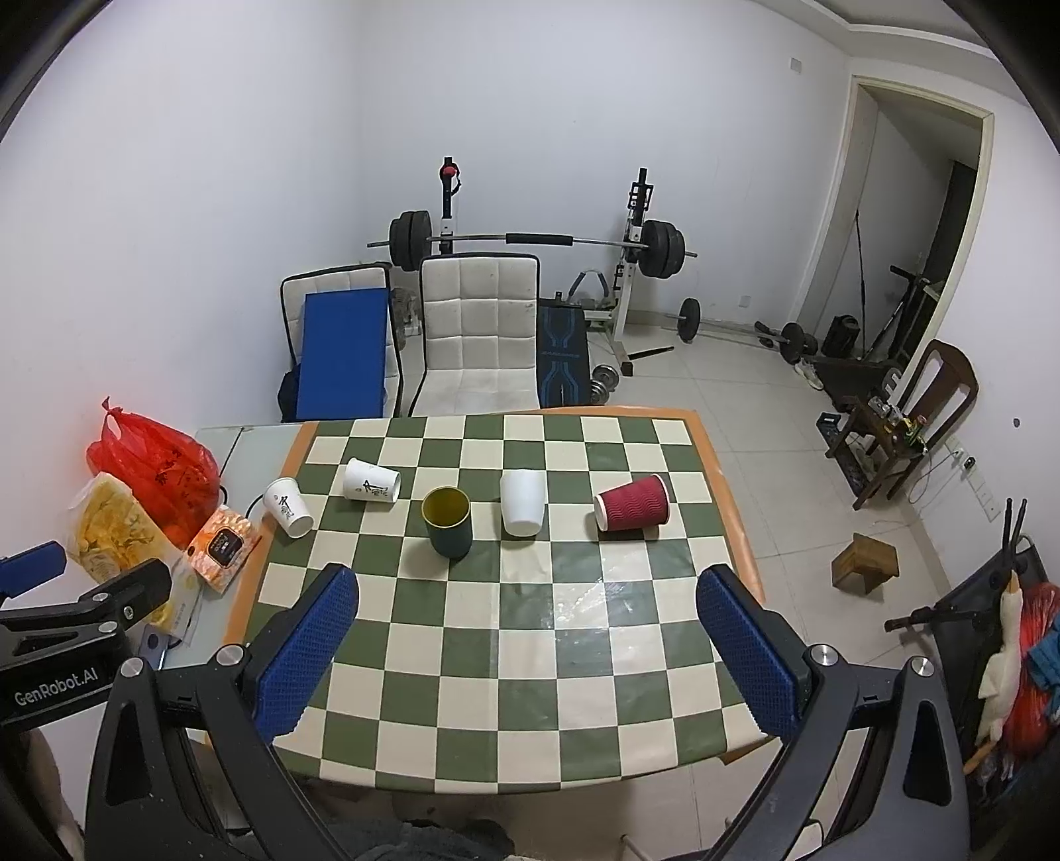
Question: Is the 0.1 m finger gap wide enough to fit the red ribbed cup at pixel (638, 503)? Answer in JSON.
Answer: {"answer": true}

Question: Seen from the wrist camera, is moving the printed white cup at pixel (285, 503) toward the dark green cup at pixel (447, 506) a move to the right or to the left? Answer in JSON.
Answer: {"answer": "right"}

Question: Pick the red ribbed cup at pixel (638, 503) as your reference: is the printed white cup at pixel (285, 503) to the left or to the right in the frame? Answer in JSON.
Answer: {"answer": "left"}

